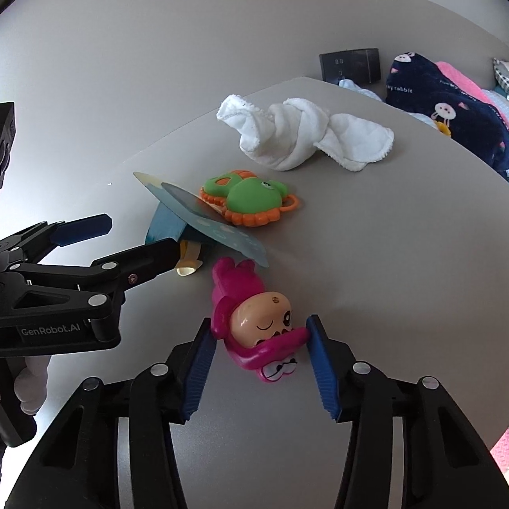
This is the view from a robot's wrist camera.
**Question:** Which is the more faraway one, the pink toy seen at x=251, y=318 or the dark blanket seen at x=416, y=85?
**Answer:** The dark blanket

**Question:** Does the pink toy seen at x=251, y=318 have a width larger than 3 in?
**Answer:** No

